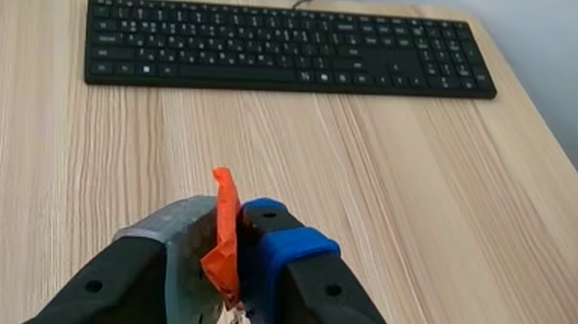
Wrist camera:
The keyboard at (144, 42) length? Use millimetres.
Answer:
411
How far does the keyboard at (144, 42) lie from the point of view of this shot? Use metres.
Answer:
0.558
